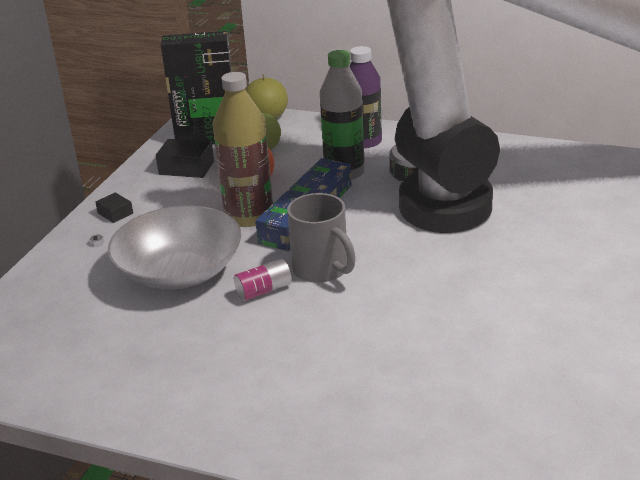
Query: Say the depth of the block at (114, 207). Tell me briefly.
Result: The estimated depth of the block at (114, 207) from the camera is 1.35 m.
Query: Say the depth of the bottle at (342, 114). Tell me briefly.
Result: The estimated depth of the bottle at (342, 114) from the camera is 1.36 m.
Query: Say the depth of pixel (67, 18). Tell me briefly.
Result: The estimated depth of pixel (67, 18) from the camera is 2.84 m.
Query: Say the depth of the battery at (262, 279). Tell me briefly.
Result: The estimated depth of the battery at (262, 279) from the camera is 1.18 m.
Query: Say the depth of the box at (313, 181). Tell me briefly.
Result: The estimated depth of the box at (313, 181) from the camera is 1.34 m.
Query: Say the depth of pixel (333, 106). Tell me briefly.
Result: The estimated depth of pixel (333, 106) from the camera is 1.35 m.
Query: How far is pixel (293, 258) from me, looking through this camera? Tell me briefly.
Result: The camera sees pixel (293, 258) at a depth of 1.21 m.
